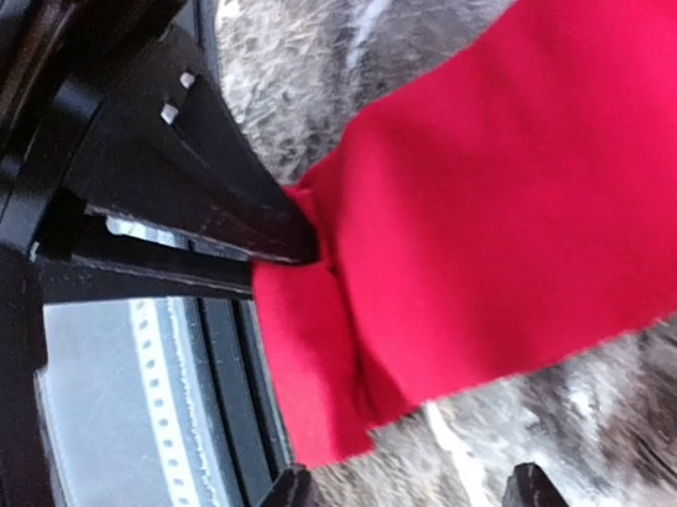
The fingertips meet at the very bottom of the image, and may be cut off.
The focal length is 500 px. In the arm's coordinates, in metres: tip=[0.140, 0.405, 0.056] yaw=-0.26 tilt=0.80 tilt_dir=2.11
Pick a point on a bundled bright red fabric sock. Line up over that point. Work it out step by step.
Bundled bright red fabric sock: pixel (649, 126)
Going straight down, the gripper lands at: (529, 428)
Offset right in the image ≈ 0.030 m
Offset up in the image ≈ 0.067 m
Image right, in the arm's axes = (cos(yaw), sin(yaw)) = (cos(-0.26), sin(-0.26)) = (0.966, -0.257)
Image up, in the arm's axes = (-sin(yaw), cos(yaw)) = (0.257, 0.966)
Move = offset right × image right + offset up × image up = 0.030 × (0.966, -0.257) + 0.067 × (0.257, 0.966) = (0.046, 0.057) m
Target = tip + move = (0.140, 0.405) + (0.046, 0.057) = (0.186, 0.462) m
Length of the move = √(0.046² + 0.057²) = 0.073 m
Lined up before moving (within 0.02 m)? 0.073 ≥ 0.02, so no
